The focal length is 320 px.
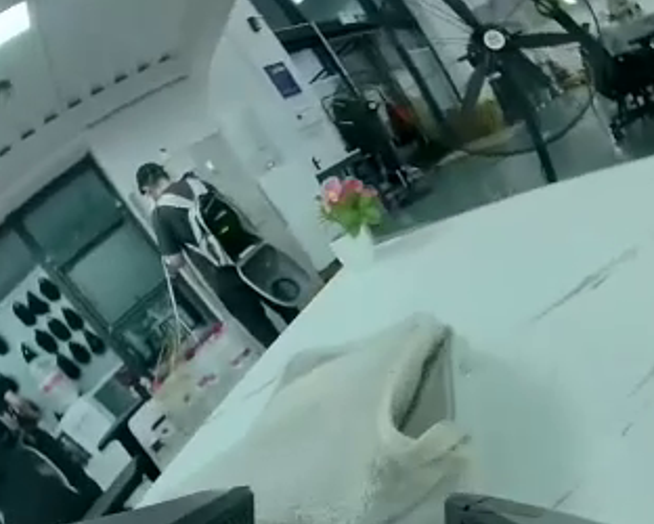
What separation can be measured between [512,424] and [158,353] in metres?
3.301

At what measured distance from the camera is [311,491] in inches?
6.51

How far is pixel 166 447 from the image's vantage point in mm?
2258

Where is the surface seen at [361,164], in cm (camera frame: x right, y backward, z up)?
(39.1, -373.9, 114.3)

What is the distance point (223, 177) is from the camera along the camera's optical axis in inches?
107.69

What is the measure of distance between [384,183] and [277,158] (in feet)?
5.038

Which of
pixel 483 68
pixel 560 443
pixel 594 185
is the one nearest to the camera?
pixel 560 443

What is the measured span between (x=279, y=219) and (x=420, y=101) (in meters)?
3.753

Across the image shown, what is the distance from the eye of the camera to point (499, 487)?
0.371ft

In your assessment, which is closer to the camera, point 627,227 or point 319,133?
point 627,227

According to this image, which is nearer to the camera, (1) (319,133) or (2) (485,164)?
(2) (485,164)

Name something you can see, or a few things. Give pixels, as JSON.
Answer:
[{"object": "towel", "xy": [346, 407]}]

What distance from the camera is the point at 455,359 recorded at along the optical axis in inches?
8.61

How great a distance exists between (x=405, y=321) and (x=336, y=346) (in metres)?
0.084

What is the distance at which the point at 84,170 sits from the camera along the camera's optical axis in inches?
112.18

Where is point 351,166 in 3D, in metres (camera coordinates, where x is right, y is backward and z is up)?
(0.269, -3.720, 1.108)

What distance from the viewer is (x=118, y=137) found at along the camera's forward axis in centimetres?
274.0

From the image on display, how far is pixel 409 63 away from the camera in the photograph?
5195mm
